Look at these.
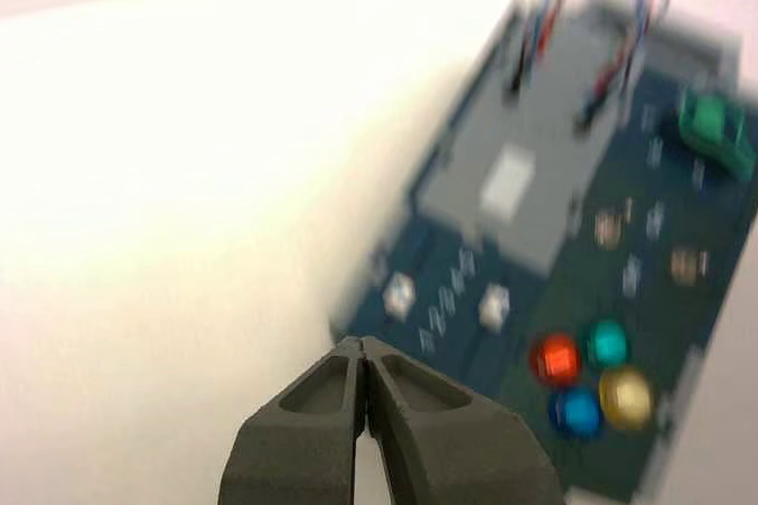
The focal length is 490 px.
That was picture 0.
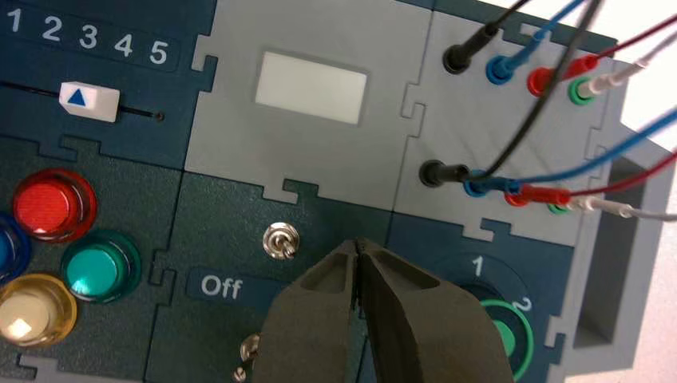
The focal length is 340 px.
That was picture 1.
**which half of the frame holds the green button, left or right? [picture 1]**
Left.

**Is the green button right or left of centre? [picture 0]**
Right.

